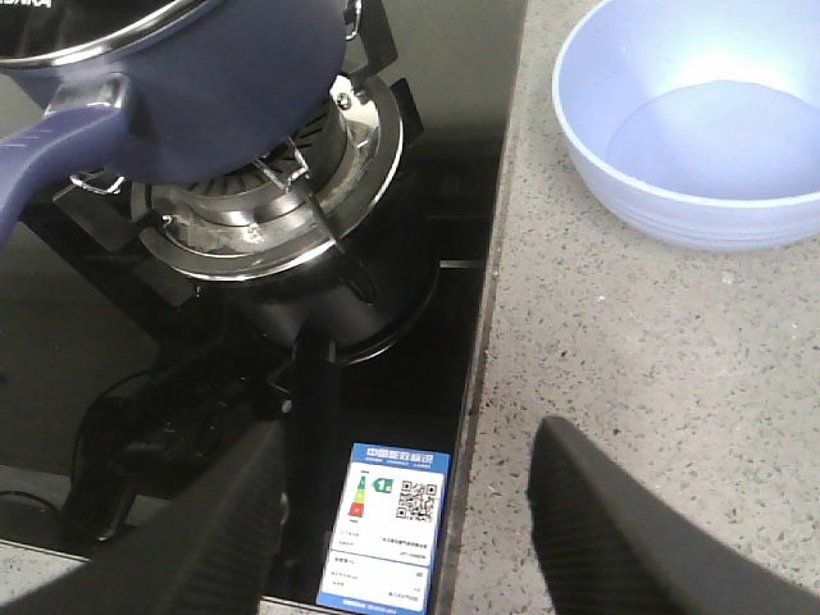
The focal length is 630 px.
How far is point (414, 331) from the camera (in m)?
0.316
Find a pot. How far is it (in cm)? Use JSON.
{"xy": [158, 92], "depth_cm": 26.6}
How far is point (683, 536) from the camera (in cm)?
7.6
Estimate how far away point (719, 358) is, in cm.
27.4
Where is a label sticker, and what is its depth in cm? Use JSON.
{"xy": [379, 563], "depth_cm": 25.9}
